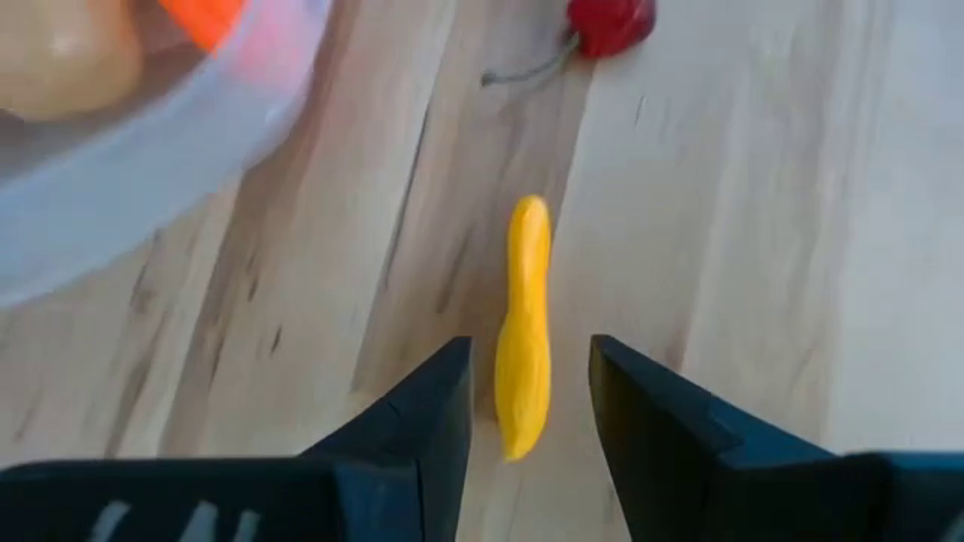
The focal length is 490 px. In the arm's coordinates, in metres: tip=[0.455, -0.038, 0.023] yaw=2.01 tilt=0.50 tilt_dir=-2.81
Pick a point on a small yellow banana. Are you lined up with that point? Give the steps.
Small yellow banana: at (526, 319)
Going straight down, the gripper lands at: (532, 354)
Error right in the image: about -0.002 m
Error up in the image: about 0.008 m
Image right, in the arm's axes = (cos(yaw), sin(yaw)) = (cos(2.01), sin(2.01)) = (-0.425, 0.905)
Image up, in the arm's axes = (-sin(yaw), cos(yaw)) = (-0.905, -0.425)
Move = error right * image right + error up * image up = -0.002 * (-0.425, 0.905) + 0.008 * (-0.905, -0.425) = (-0.006, -0.005) m
New position = tip + move = (0.455, -0.038) + (-0.006, -0.005) = (0.449, -0.043) m
Distance to move = sqrt((-0.006)^2 + (-0.005)^2) = 0.008 m
Lined up (within 0.02 m)? 0.008 < 0.02, so yes
